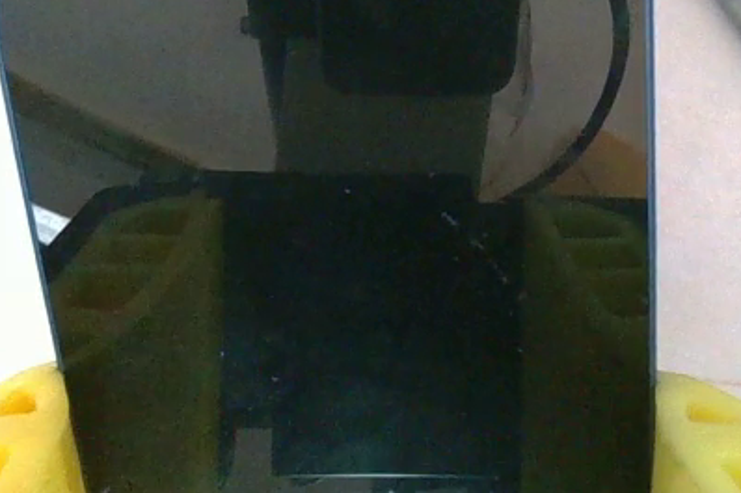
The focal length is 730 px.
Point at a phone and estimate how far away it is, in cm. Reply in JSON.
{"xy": [332, 129], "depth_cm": 8.0}
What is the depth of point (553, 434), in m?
0.09
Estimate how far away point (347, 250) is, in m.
0.08
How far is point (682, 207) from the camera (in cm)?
12.8
